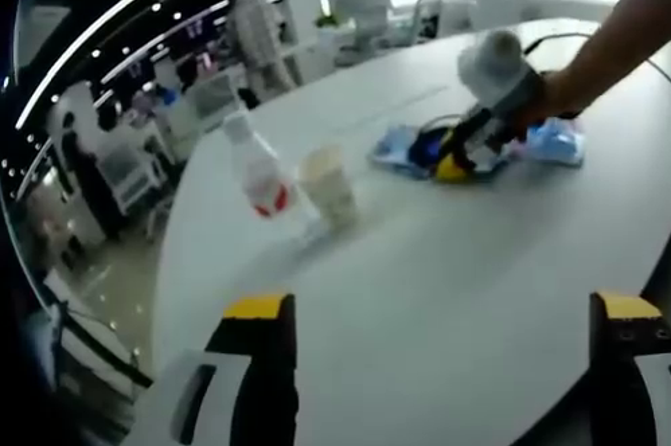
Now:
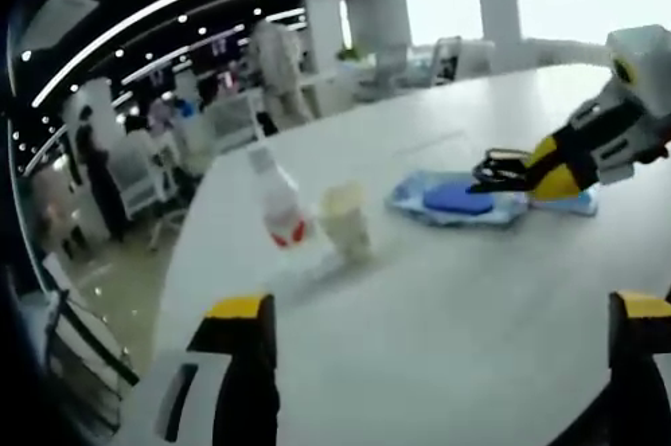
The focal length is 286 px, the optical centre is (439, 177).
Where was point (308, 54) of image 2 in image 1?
[286, 25]
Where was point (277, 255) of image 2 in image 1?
[262, 227]
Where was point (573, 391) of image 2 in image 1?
[571, 350]
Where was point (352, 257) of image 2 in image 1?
[338, 221]
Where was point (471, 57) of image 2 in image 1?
[452, 15]
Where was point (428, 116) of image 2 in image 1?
[410, 73]
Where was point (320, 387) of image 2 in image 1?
[314, 359]
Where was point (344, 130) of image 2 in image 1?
[326, 95]
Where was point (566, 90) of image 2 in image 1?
[551, 42]
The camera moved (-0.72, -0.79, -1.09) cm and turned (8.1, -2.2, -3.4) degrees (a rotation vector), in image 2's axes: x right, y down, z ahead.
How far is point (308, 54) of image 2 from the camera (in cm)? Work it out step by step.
Same point in image 1: (286, 25)
Lens distortion: too large to triangulate
Estimated depth ≈ 512.7 cm
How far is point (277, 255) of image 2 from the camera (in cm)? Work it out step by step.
Same point in image 1: (262, 227)
Lens distortion: too large to triangulate
Estimated depth ≈ 35.8 cm
